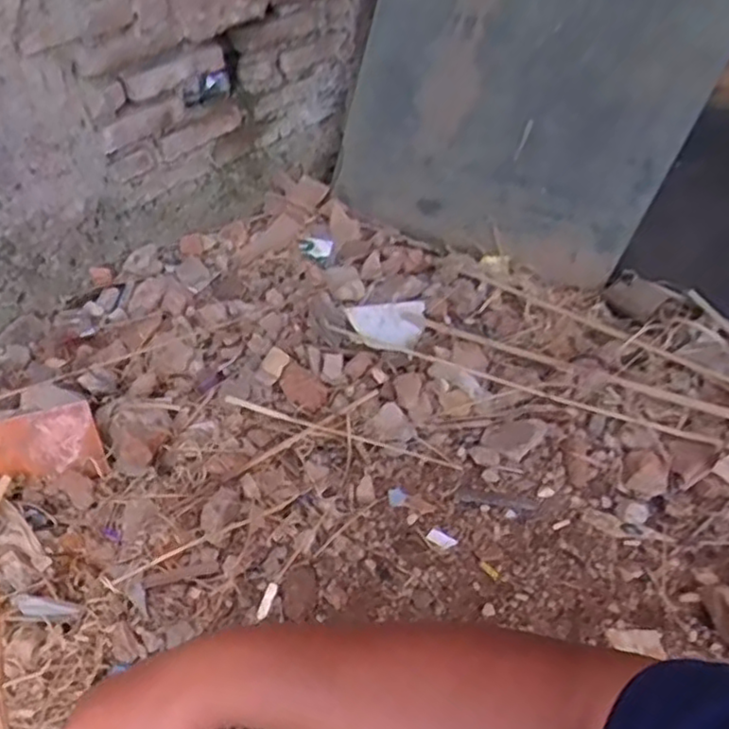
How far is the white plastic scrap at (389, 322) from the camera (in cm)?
134.5
